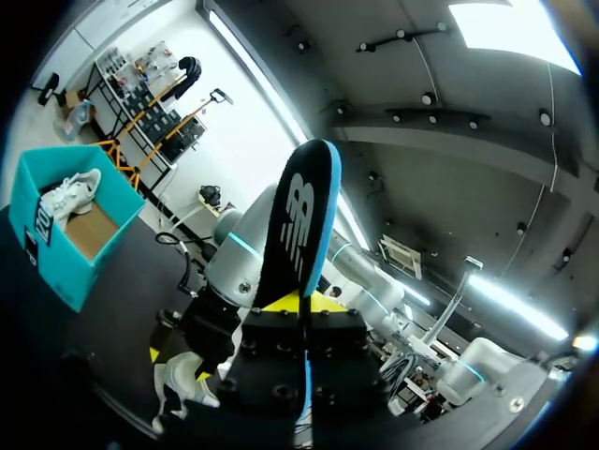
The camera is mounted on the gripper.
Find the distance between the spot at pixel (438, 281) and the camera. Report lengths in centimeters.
The spot at pixel (438, 281) sits about 425.1 cm away.
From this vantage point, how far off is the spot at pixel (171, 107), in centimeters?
That's 217.8 cm.
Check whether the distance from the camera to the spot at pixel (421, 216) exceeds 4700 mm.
Nope.
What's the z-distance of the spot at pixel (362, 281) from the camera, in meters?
The spot at pixel (362, 281) sits about 0.583 m away.
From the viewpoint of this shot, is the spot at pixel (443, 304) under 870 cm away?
Yep.
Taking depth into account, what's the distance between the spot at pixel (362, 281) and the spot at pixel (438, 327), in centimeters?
~60.8 cm
